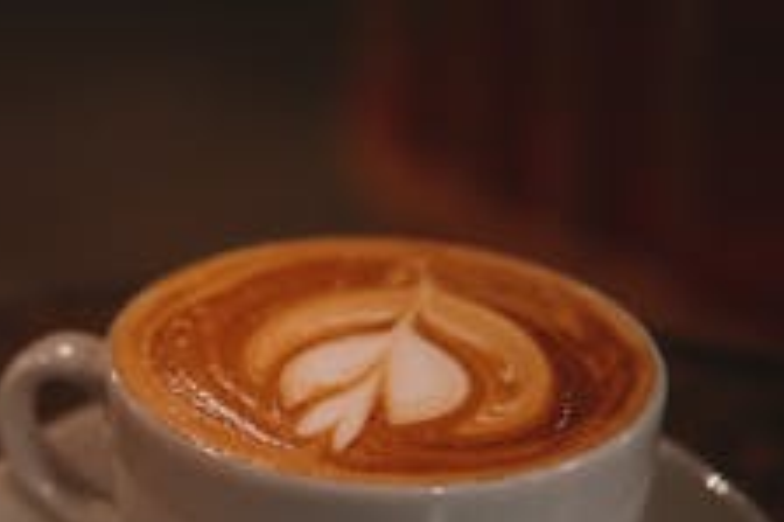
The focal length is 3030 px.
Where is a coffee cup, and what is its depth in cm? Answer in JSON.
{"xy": [358, 464], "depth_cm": 52.7}
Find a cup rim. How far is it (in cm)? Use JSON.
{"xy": [400, 488], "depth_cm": 51.5}
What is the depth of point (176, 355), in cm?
56.4
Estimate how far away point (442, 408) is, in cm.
54.6
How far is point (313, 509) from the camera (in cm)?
52.1
